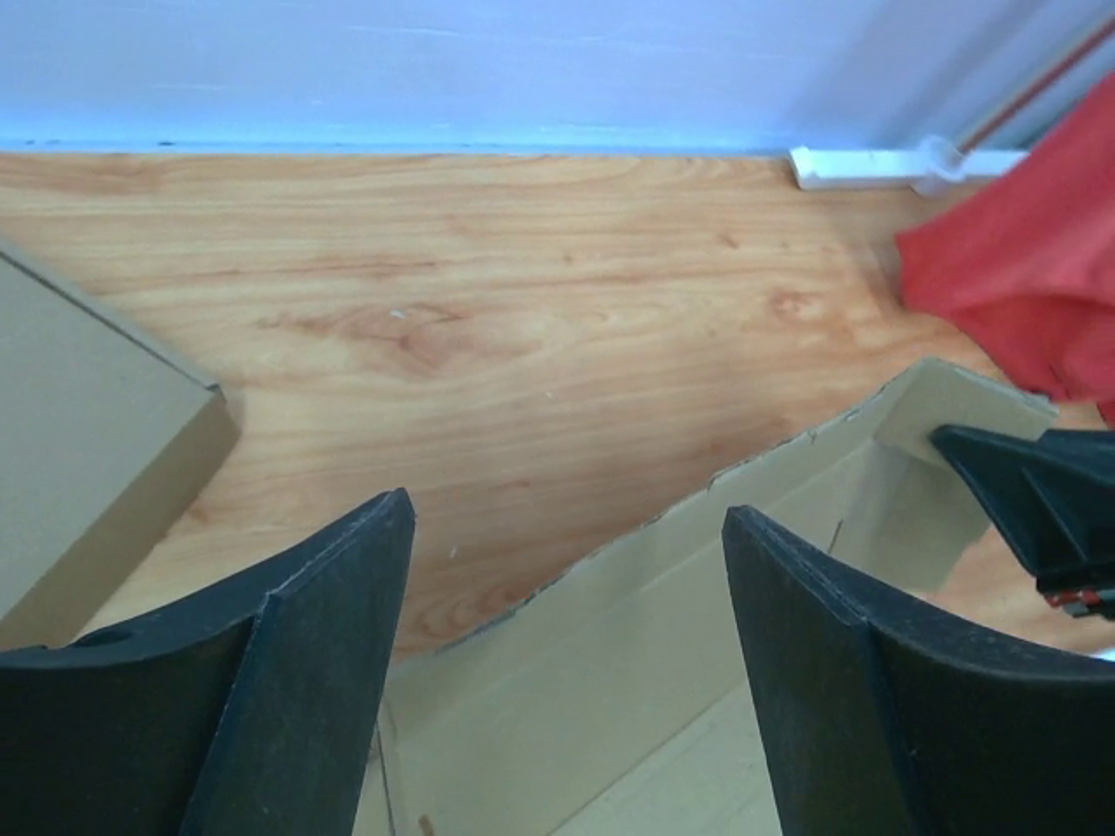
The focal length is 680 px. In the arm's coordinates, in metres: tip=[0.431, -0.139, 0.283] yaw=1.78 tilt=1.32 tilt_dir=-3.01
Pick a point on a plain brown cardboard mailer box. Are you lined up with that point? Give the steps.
Plain brown cardboard mailer box: pixel (117, 427)
Spot straight below the gripper: (426, 648)
Offset right in the image ≈ -0.160 m
Offset up in the image ≈ 0.081 m
Image right, in the arm's axes = (cos(yaw), sin(yaw)) = (cos(1.78), sin(1.78)) = (-0.208, 0.978)
Image up, in the arm's axes = (-sin(yaw), cos(yaw)) = (-0.978, -0.208)
Move = offset right · image right + offset up · image up = -0.160 · (-0.208, 0.978) + 0.081 · (-0.978, -0.208) = (-0.046, -0.173) m
Goal = tip + move = (0.431, -0.139) + (-0.046, -0.173) = (0.385, -0.312) m
Distance to move = √((-0.046)² + (-0.173)²) = 0.179 m
Lined up (within 0.02 m)? 0.179 ≥ 0.02, so no
